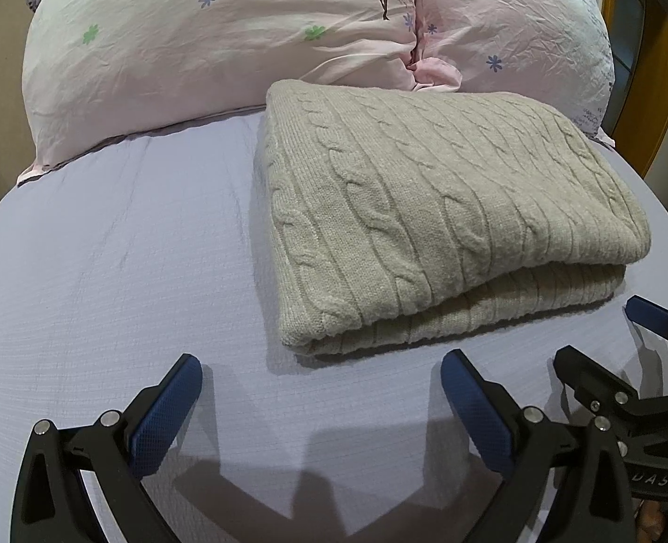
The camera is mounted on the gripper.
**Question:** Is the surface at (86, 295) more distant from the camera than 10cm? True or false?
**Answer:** true

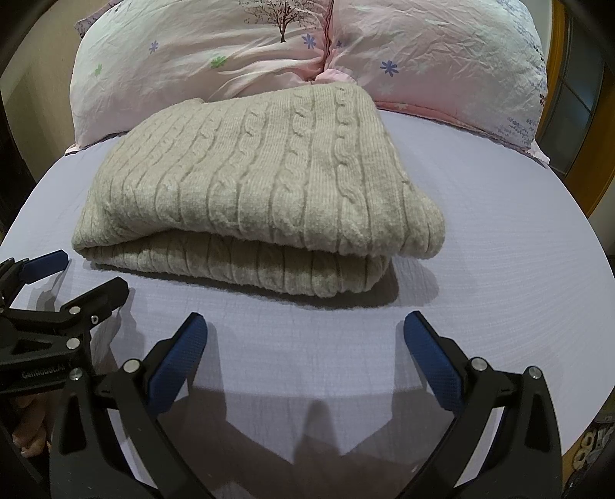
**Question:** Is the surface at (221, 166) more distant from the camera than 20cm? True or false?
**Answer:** false

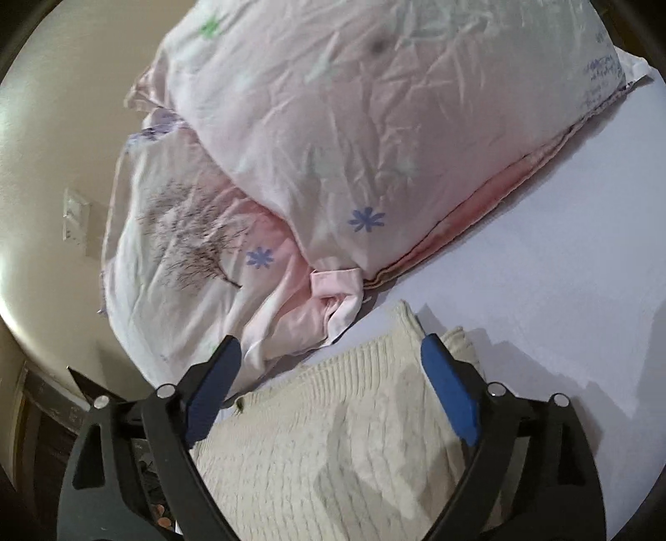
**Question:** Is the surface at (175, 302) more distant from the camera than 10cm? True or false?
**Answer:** true

